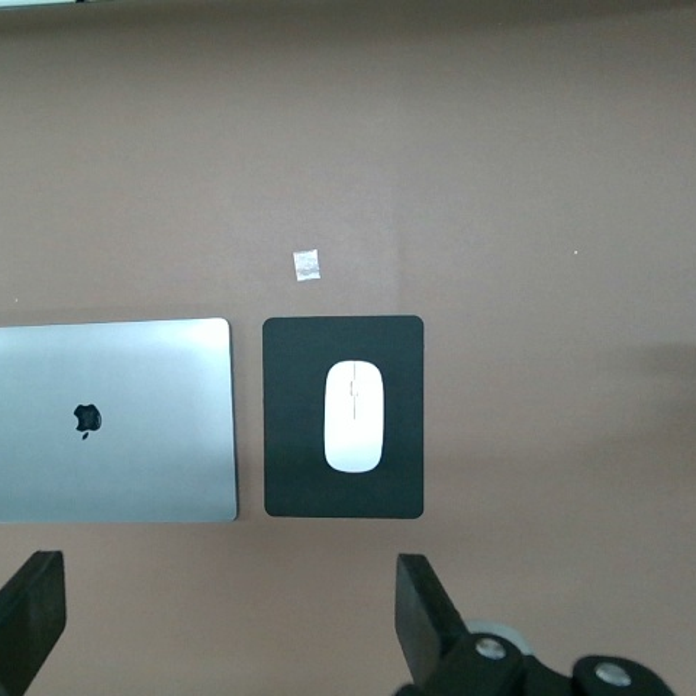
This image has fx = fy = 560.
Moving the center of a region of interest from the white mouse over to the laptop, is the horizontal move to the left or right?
Left
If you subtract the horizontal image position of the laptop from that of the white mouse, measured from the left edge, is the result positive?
Yes
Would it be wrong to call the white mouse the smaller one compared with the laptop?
No
